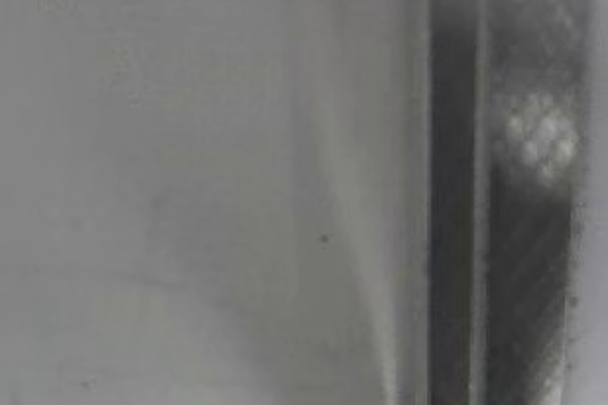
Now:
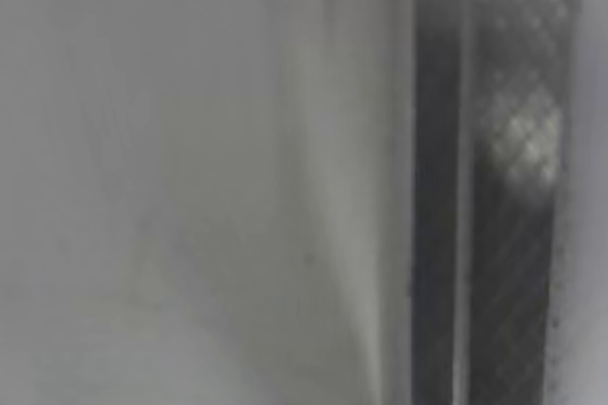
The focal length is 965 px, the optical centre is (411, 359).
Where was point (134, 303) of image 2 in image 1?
[146, 286]
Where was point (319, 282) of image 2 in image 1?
[330, 264]
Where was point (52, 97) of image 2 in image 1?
[63, 78]
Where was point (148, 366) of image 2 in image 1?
[160, 349]
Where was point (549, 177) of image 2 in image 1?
[561, 157]
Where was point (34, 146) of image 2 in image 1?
[45, 128]
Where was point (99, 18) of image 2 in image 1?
out of view
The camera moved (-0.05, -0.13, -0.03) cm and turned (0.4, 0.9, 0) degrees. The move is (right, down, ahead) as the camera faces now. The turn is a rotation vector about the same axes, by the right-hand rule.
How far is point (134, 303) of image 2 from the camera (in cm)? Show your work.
Same point in image 1: (146, 286)
Lens distortion: small
Corrected for the turn = (146, 286) rotated by (-0.4, -0.9, 0) degrees = (130, 292)
Disparity in y = 292 - 303 = -11 px
Pixels from centre = 292 - 359 = -67 px
Depth = (focal length * move down - pixels from centre * move ahead) / disparity = (965 * (-0.13) - (-67) * (-0.03)) / (-11) = (-125.45 - 2.01) / (-11) = -127.46 / (-11) = 11.6 cm
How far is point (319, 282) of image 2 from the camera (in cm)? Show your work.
Same point in image 1: (330, 264)
Lens distortion: small
Corrected for the turn = (330, 264) rotated by (-0.4, -0.9, 0) degrees = (315, 271)
Disparity in y = 271 - 282 = -11 px
Pixels from centre = 271 - 359 = -88 px
Depth = (focal length * move down - pixels from centre * move ahead) / disparity = (965 * (-0.13) - (-88) * (-0.03)) / (-11) = (-125.45 - 2.64) / (-11) = -128.09 / (-11) = 11.6 cm
